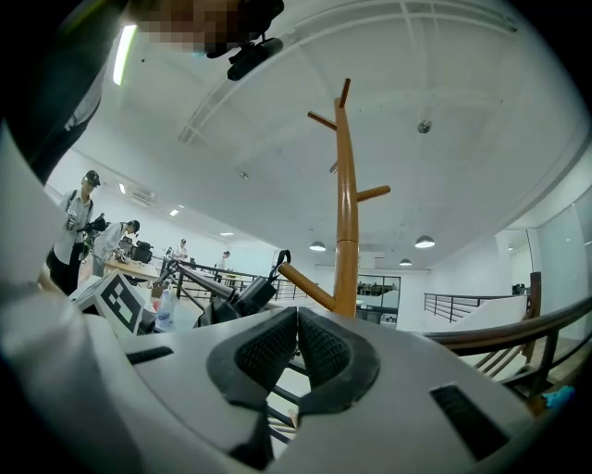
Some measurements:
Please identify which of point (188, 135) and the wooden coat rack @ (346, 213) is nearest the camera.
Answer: wooden coat rack @ (346, 213)
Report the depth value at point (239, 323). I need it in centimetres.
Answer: 7.3
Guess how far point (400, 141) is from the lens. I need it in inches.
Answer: 70.3
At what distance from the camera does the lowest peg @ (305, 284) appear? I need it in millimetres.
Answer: 172
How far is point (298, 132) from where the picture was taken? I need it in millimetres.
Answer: 2121
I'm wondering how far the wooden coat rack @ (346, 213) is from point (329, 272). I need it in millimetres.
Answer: 7121
